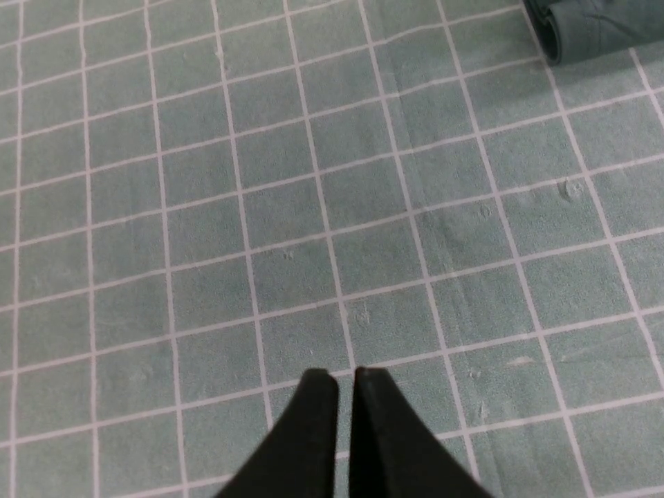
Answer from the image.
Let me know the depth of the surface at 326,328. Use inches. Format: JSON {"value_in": 13.1}
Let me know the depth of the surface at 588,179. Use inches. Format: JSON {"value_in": 13.2}
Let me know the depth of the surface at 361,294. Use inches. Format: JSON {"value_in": 13.2}
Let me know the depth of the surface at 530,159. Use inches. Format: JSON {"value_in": 13.6}
